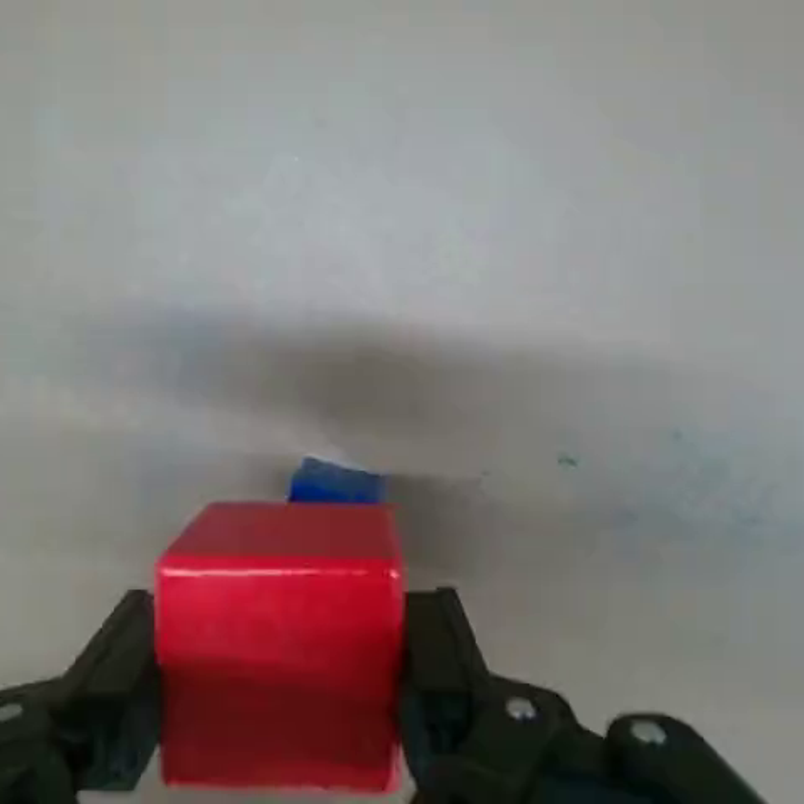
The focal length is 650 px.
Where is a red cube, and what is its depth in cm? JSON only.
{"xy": [280, 644], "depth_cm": 11.9}
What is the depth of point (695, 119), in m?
0.222
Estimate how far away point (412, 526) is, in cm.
24.9
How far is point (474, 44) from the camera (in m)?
0.222
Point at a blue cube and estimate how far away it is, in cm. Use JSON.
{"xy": [332, 483], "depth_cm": 23.1}
